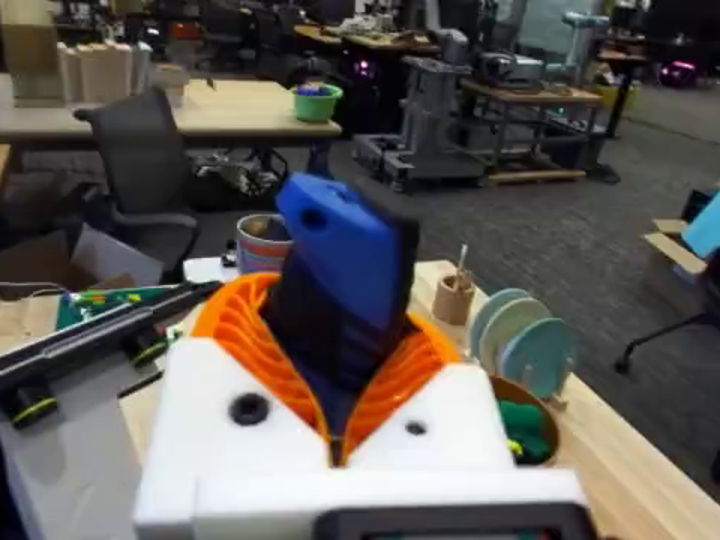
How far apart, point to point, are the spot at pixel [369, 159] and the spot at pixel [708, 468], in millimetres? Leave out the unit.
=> 3312
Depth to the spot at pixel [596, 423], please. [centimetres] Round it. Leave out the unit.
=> 72
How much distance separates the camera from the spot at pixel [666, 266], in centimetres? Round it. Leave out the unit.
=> 340
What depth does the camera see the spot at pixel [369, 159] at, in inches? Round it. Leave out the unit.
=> 183
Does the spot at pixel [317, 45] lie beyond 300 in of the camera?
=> no
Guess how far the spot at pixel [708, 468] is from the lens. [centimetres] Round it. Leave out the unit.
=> 199
